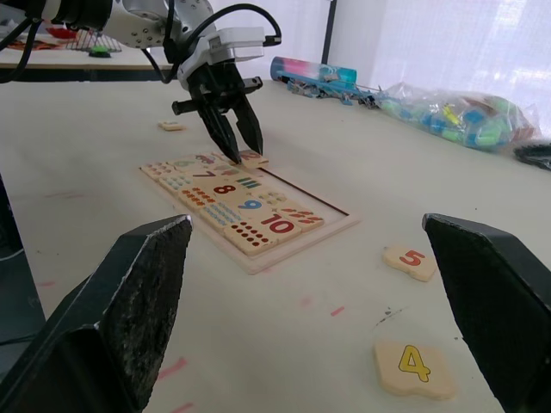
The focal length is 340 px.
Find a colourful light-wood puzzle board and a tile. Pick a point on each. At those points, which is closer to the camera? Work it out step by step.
Colourful light-wood puzzle board: at (256, 215), depth ≈ 28.3 cm
Tile: at (410, 369), depth ≈ 16.8 cm
Compare the depths: 16.8 < 28.3
Answer: tile
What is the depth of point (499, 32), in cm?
71.5
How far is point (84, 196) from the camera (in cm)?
29.1
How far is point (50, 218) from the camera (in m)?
0.257
